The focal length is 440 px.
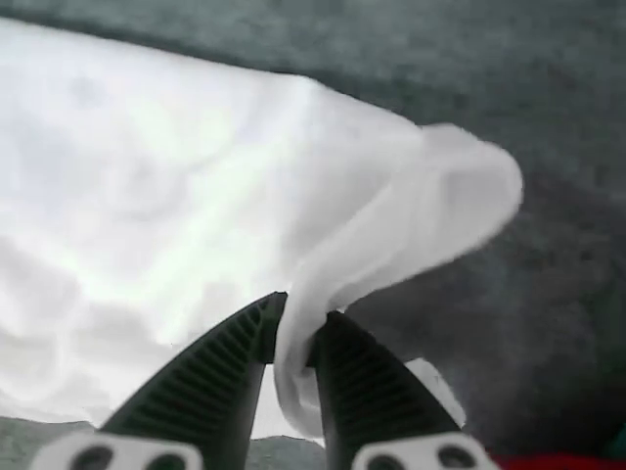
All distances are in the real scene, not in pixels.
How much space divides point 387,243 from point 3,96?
12.9cm

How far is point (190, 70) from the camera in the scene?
0.436 ft

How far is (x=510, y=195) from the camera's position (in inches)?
5.65

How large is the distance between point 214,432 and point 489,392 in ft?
0.430

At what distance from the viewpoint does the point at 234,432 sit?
0.272 ft

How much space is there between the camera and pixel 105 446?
0.069m

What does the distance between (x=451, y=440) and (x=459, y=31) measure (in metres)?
0.113

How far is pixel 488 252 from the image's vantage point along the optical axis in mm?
156

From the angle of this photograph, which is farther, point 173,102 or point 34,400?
point 34,400

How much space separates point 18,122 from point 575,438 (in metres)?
0.238

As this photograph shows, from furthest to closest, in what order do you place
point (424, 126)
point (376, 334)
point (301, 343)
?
1. point (376, 334)
2. point (424, 126)
3. point (301, 343)

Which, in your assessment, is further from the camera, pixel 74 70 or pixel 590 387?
pixel 590 387

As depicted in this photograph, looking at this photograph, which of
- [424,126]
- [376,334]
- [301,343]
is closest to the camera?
[301,343]

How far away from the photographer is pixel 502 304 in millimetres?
162

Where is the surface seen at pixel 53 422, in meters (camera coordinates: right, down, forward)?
(-0.110, 0.076, 0.180)

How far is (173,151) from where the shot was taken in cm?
13.5

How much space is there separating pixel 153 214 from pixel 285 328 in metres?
0.059

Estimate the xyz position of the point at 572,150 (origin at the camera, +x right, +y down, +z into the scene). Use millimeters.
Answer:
(81, -28, 144)

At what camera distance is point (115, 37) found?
13.4 centimetres

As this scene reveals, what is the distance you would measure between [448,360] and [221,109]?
12.3 centimetres

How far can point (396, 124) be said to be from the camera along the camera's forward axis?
4.99 inches

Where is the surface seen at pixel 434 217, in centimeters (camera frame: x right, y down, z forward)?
(3.4, -0.5, 13.4)
